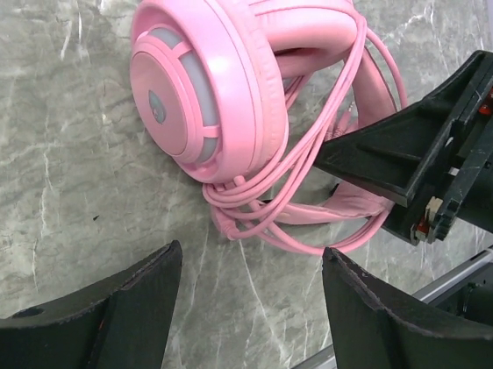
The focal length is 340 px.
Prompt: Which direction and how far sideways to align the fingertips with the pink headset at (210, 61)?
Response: Looks like 1.9 centimetres left.

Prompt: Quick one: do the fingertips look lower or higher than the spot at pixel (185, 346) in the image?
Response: In the image, the fingertips appear higher than the spot at pixel (185, 346).

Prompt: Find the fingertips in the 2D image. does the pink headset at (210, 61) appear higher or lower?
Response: The pink headset at (210, 61) is higher in the 2D image.

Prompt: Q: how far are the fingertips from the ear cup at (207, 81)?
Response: 8.0 centimetres.

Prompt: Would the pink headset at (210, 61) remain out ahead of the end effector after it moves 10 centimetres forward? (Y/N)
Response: N

